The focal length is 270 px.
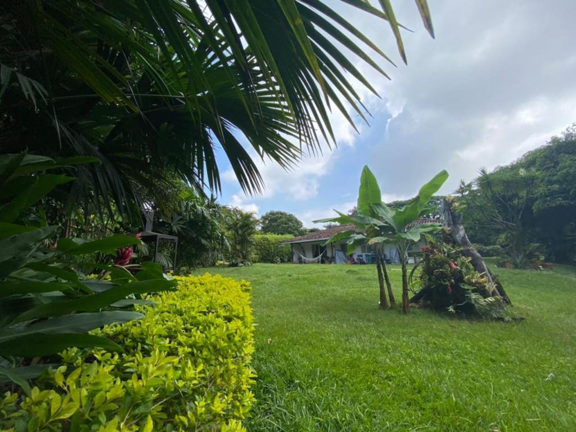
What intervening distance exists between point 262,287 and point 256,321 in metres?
3.68

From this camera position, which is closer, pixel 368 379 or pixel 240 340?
pixel 240 340

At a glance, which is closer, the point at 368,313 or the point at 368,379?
the point at 368,379

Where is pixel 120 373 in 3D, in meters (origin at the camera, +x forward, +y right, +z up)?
(0.84, -0.52, -0.49)

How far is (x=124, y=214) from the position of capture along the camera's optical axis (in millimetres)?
2073

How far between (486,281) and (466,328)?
4.69ft

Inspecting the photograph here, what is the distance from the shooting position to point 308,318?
13.4ft

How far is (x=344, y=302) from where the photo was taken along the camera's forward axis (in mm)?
5391

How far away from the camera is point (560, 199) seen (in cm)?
1474

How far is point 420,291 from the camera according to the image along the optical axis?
5279mm

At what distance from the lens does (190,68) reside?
87 centimetres

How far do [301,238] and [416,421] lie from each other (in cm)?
1963

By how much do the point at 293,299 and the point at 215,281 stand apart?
10.7 ft

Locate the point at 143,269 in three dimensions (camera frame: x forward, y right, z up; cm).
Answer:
(121, -64, -24)

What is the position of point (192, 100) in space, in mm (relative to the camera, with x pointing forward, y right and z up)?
(1736, -614, 740)

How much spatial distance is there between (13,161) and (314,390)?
200 cm

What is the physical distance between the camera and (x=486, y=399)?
1854 mm

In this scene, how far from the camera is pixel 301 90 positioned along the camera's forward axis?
108 cm

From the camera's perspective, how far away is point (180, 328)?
3.95 feet

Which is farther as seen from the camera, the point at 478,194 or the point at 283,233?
the point at 283,233

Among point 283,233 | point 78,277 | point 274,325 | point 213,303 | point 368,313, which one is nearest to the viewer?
point 78,277

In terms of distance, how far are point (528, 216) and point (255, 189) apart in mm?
20030

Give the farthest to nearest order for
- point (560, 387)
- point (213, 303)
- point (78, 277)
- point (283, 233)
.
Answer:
point (283, 233), point (560, 387), point (213, 303), point (78, 277)
